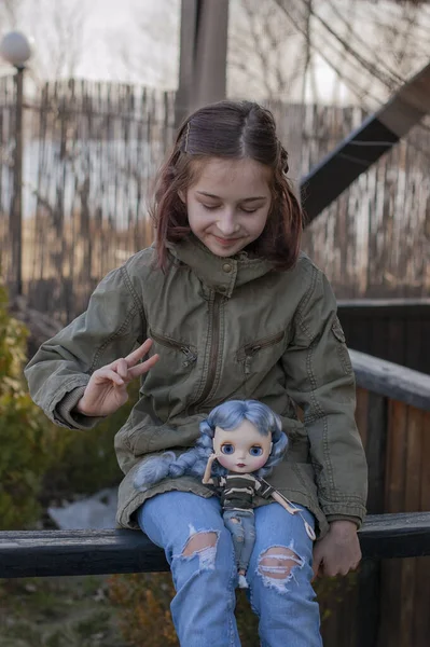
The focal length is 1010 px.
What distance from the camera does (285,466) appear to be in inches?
84.7

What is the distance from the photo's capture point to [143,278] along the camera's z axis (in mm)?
2197

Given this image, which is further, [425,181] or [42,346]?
[425,181]

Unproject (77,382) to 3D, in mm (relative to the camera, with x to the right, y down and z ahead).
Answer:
(-280, 119, 2041)

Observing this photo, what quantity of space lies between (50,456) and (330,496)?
9.20 ft

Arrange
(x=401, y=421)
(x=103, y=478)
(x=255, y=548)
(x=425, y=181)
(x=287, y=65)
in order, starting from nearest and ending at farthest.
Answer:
(x=255, y=548) → (x=401, y=421) → (x=287, y=65) → (x=103, y=478) → (x=425, y=181)

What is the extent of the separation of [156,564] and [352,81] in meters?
2.17

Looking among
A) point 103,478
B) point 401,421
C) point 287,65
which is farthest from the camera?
point 103,478

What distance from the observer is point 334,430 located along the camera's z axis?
2.18m

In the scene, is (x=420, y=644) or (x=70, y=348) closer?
(x=70, y=348)

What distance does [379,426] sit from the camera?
3.51 metres

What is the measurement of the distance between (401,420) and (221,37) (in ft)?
5.97

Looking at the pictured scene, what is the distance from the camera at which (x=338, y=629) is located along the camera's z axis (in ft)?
12.5

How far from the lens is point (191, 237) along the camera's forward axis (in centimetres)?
221

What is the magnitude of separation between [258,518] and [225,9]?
2.70 meters

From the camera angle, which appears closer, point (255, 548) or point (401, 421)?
point (255, 548)

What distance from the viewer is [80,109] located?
24.2 ft

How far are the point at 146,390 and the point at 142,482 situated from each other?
0.87 ft

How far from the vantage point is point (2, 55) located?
7.24 meters

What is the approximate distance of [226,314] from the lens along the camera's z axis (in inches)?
86.3

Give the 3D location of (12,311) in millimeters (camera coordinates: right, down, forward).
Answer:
(-1542, -94, 7652)

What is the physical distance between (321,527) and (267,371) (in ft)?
1.18

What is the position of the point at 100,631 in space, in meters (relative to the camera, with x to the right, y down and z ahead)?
(-0.49, 1.31, 4.28)
